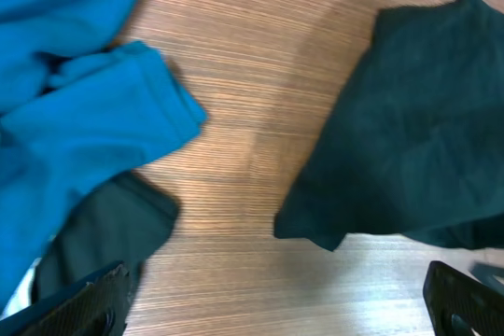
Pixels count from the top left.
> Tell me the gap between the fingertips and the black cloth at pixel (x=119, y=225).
192 mm away.
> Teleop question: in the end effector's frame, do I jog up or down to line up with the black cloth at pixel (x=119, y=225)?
The gripper should go down.
